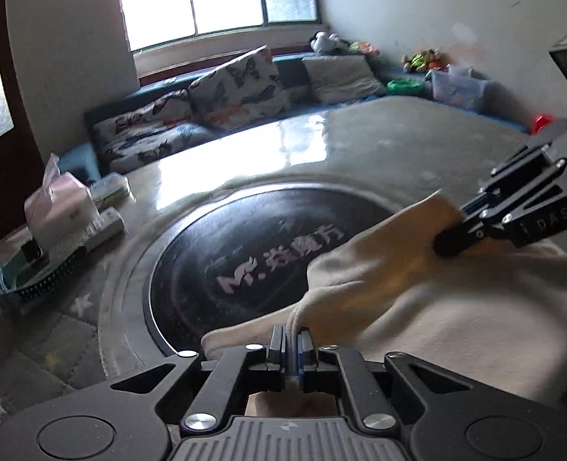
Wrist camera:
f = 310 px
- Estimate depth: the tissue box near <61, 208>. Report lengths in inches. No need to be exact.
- It's roughly 11 inches from the lens.
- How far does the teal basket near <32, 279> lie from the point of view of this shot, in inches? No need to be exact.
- That's 9 inches.
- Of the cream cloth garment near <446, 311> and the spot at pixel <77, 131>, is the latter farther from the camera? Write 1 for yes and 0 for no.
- 1
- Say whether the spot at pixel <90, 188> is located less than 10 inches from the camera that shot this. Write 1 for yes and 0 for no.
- 0
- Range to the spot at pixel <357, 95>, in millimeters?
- It's about 2108 millimeters away.
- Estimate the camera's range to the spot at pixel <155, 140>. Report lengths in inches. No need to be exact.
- Looks like 60 inches.
